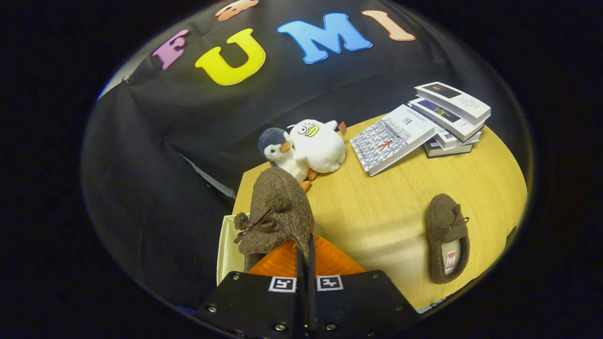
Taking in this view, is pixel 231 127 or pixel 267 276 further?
pixel 231 127

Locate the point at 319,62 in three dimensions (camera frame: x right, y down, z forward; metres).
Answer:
(0.054, -0.495, 0.441)

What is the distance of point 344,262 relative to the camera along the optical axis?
89mm

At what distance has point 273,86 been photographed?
50.8 cm

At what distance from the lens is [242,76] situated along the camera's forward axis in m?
0.45

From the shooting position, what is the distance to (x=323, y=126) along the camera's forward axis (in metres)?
0.43

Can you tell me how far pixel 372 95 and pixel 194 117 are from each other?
821 millimetres

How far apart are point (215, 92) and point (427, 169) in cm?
81.3

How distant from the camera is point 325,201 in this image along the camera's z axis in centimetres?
41.6

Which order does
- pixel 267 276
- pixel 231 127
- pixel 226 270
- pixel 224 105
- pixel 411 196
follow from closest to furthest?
pixel 267 276, pixel 226 270, pixel 411 196, pixel 224 105, pixel 231 127

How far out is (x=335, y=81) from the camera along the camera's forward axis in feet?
1.67

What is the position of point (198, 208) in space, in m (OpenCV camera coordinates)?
(-0.579, 0.228, 0.638)

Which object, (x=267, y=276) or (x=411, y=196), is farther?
(x=411, y=196)

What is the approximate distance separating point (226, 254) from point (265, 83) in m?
0.66

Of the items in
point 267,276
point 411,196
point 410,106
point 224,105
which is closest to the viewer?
point 267,276

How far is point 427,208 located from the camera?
0.26m

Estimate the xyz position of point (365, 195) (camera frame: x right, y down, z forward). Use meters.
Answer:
(0.155, 0.071, 0.369)

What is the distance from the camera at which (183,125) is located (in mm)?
513

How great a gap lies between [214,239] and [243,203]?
0.38 meters

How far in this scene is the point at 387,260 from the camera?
23.1 cm

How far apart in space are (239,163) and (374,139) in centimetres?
65.6

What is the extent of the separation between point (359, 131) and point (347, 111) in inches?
5.94

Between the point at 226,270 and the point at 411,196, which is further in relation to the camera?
the point at 411,196
